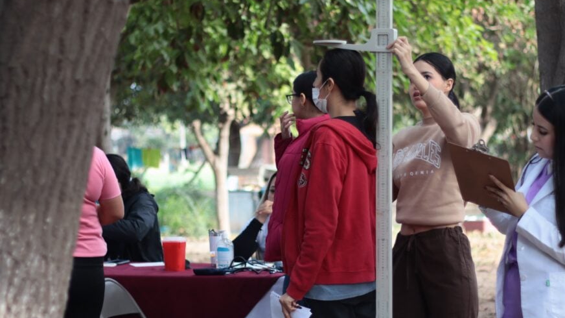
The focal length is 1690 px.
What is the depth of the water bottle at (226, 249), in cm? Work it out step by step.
Edge pixels: (223, 230), (223, 268)
True span ≈ 22.0 cm
Span in the image = 268 - 230 = 38 px
Depth = focal length × true span / span in the image = 1690 × 22.0 / 38 = 978.4 cm
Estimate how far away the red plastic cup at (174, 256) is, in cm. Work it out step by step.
Edge pixels: (174, 237), (174, 271)
True span ≈ 20.4 cm
Span in the image = 271 - 237 = 34 px
Depth = focal length × true span / span in the image = 1690 × 20.4 / 34 = 1014.0 cm
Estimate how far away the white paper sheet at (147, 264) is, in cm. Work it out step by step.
Edge pixels: (130, 265), (164, 264)
True span ≈ 21.8 cm
Span in the image = √((164 - 130)² + (265 - 264)²) = 34 px
Depth = focal length × true span / span in the image = 1690 × 21.8 / 34 = 1083.6 cm
